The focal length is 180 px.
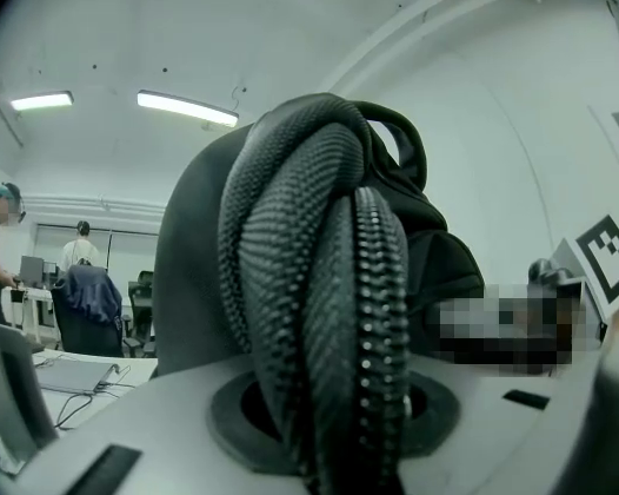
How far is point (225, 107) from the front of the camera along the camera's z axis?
1920mm

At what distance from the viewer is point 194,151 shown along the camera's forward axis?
239.6 centimetres

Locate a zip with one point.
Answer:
[373, 312]

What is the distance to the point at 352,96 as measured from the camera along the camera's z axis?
1.689 m

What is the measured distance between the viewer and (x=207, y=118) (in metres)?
1.568

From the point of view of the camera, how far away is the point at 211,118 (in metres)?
1.576

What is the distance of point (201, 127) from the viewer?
6.862 feet

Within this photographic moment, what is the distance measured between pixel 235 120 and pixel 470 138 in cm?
209.6

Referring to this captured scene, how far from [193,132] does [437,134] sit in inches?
117.57

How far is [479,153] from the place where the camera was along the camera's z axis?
26.77 inches

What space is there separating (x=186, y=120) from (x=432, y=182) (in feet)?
9.877

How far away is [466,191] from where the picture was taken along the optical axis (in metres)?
0.753

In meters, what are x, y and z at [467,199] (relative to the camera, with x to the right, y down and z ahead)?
(0.857, -0.277, 0.748)

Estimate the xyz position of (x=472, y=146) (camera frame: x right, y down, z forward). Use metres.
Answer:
(0.917, -0.603, 0.711)
